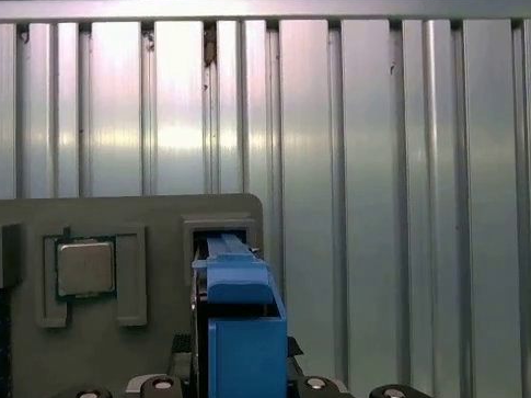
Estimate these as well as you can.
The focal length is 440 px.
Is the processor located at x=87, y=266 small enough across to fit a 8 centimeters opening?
yep

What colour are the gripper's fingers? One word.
Blue

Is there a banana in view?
No, there is no banana in view.

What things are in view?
A computer chip in a grey panel with slots, a gripper, and a ridged metal wall are in view.

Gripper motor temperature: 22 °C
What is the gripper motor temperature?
The gripper motor temperature is 22 °C.

